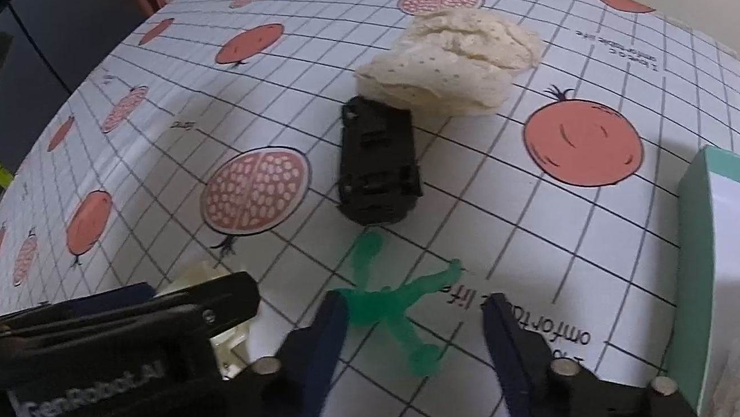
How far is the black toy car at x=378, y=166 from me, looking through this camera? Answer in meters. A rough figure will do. 0.14 m
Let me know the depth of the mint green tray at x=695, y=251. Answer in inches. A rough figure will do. 4 in
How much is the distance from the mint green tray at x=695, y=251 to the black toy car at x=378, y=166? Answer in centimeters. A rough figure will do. 14 cm
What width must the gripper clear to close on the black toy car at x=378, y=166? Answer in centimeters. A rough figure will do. 3 cm
